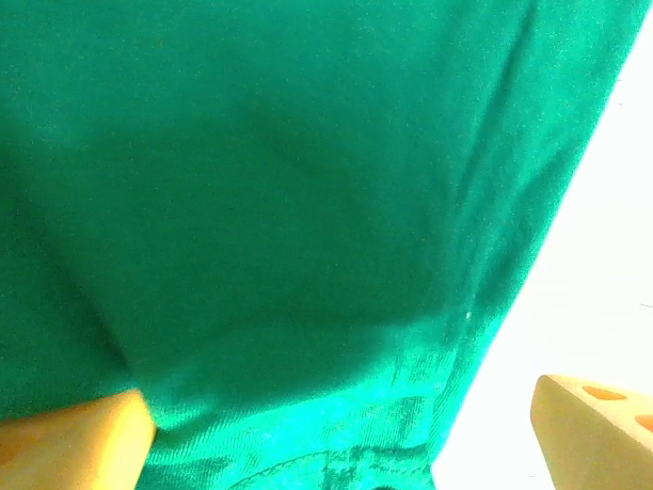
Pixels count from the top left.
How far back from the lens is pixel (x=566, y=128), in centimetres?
About 9.9 centimetres
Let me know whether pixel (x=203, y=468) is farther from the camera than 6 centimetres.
Yes
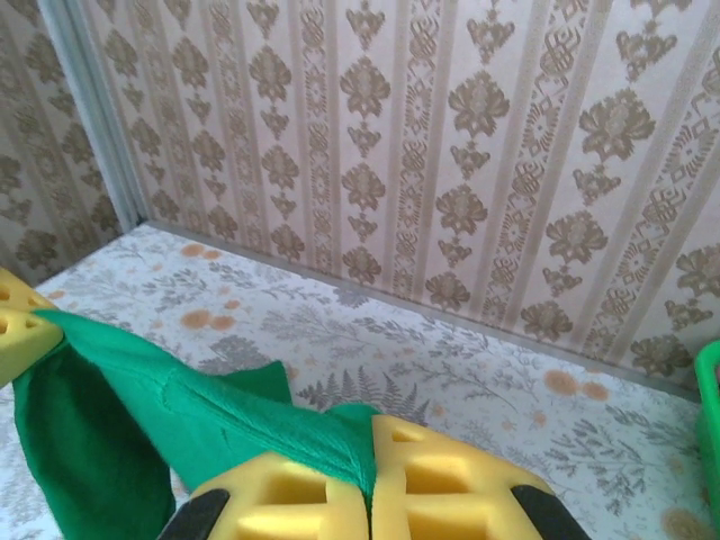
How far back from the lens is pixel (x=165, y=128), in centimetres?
About 73.2 centimetres
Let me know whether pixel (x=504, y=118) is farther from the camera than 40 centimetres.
Yes
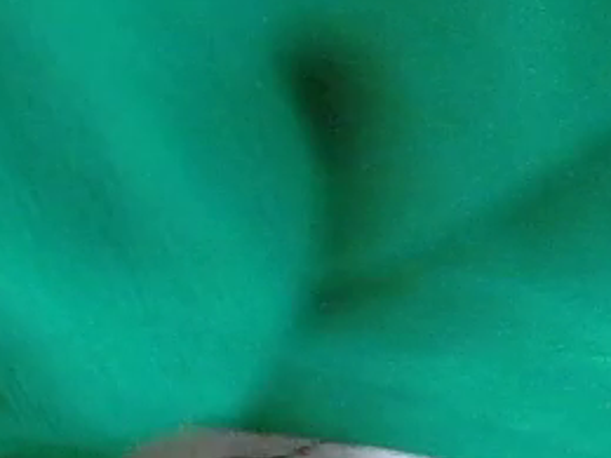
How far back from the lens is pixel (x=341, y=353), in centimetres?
About 12.1 centimetres
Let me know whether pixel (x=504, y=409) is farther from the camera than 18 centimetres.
No
